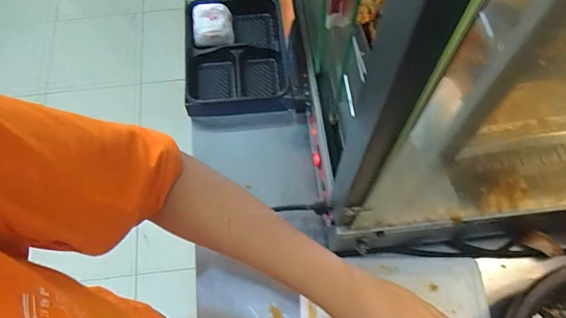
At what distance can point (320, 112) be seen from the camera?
572 mm

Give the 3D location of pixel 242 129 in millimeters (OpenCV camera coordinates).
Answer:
(-66, -47, 664)

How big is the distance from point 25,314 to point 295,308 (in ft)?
1.25

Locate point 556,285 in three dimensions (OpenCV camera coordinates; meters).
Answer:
(0.331, 0.154, 0.500)

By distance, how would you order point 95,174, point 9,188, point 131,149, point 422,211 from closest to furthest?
point 9,188 < point 95,174 < point 131,149 < point 422,211

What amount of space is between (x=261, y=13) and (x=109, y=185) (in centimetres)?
53.1

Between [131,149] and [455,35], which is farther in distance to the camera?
[131,149]

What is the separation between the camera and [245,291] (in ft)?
1.81

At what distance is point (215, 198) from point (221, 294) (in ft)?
0.83

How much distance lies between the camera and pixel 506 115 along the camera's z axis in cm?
46.1

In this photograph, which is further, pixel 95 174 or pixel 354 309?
pixel 354 309

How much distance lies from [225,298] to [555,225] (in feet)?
1.60

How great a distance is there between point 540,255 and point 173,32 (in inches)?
69.91

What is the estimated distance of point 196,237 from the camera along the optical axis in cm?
37.2

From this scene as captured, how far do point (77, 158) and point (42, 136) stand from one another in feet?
0.08

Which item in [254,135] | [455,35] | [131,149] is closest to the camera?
[455,35]

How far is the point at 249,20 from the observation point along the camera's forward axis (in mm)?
740

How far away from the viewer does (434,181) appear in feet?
1.29

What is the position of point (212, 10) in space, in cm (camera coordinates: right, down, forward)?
(-11.9, -24.9, 69.3)

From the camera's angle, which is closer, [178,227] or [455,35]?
[455,35]

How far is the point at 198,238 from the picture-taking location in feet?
1.22

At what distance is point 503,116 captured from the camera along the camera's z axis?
1.517 ft

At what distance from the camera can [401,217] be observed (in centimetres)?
45.6
